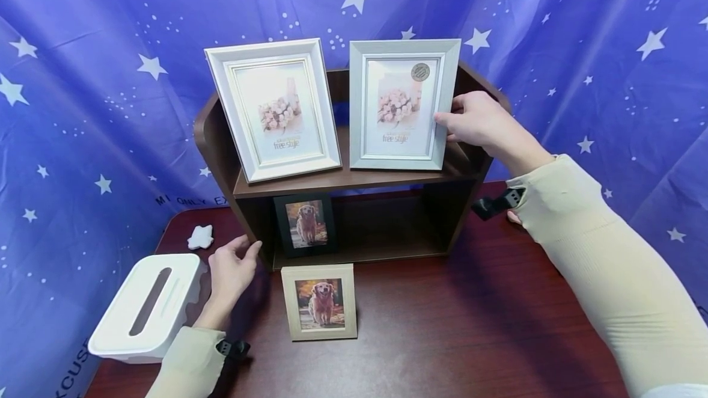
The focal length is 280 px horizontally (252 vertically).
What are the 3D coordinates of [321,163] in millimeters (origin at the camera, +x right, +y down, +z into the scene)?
(-51, -62, 439)

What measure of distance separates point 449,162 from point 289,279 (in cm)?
33.7

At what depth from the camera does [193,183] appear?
0.67 m

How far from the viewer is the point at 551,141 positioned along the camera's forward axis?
68.7 centimetres

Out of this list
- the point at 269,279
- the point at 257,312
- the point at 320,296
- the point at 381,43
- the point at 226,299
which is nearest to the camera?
the point at 381,43

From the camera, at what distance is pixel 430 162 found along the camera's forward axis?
432 mm

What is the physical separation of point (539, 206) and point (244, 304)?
21.06 inches

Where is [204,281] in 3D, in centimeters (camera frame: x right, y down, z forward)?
(-29.0, 17.6, 53.5)

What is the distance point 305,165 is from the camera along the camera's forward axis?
437 mm

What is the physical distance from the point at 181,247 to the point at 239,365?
329 millimetres

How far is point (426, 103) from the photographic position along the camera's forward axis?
405mm

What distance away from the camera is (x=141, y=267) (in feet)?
1.72

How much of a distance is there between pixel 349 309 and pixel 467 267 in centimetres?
27.9

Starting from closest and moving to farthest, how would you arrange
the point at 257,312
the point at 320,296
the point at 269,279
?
1. the point at 320,296
2. the point at 257,312
3. the point at 269,279

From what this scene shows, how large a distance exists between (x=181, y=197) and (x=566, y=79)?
3.129 feet

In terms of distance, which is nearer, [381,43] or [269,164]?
[381,43]

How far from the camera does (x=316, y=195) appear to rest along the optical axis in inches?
23.12

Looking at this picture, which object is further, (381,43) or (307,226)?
(307,226)

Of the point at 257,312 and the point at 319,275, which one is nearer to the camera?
the point at 319,275

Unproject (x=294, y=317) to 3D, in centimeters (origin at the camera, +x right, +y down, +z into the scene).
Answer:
(-10.3, 22.6, 48.0)

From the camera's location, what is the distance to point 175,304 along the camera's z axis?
0.47 metres

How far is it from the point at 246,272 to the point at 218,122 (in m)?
0.26

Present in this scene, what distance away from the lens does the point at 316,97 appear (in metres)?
0.41
